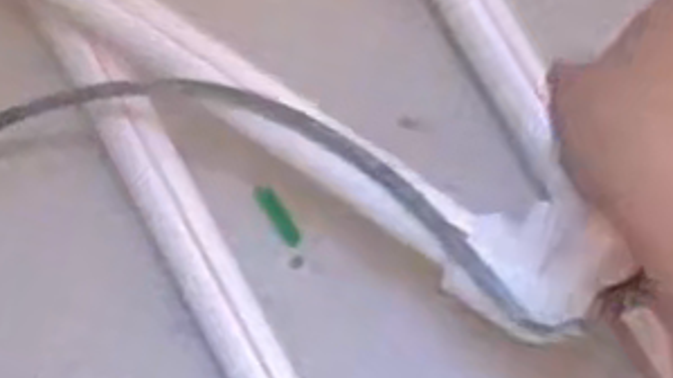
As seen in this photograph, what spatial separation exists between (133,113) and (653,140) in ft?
0.75

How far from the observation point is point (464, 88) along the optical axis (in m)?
0.65

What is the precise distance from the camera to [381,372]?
628 millimetres

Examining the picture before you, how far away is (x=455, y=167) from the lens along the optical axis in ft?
2.17

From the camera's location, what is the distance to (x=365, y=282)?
2.083ft

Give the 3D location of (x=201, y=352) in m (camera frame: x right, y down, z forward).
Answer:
(-0.053, 0.064, 0.617)

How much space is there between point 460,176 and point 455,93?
0.114 ft

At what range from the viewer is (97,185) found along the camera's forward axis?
61.9 cm

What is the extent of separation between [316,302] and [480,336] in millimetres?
66

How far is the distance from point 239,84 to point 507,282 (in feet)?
0.42

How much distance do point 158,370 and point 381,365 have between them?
0.09m

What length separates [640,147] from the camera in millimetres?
457

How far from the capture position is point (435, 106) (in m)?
0.67

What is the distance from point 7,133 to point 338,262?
14.3cm

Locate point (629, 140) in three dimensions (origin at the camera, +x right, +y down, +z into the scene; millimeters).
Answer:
(84, -14, 461)

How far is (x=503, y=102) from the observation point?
0.64 m

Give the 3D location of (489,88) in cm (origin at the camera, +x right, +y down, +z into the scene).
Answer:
(6.1, -4.0, 64.0)

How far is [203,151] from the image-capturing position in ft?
2.11
